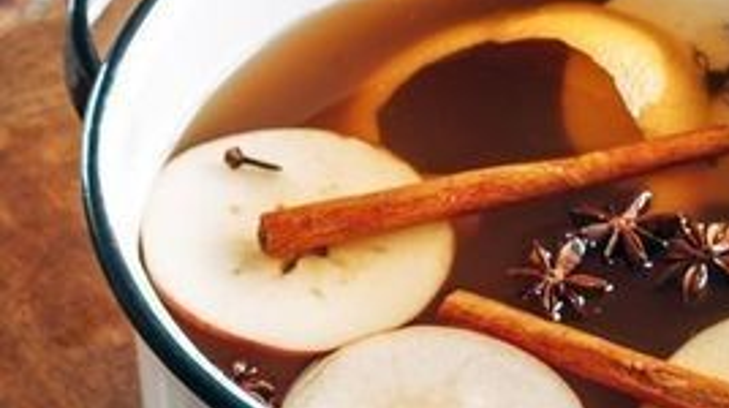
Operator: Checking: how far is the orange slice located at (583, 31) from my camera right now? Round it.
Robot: The orange slice located at (583, 31) sits about 89 cm away.
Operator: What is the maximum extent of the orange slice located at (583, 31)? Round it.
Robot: I'd say 8 cm.
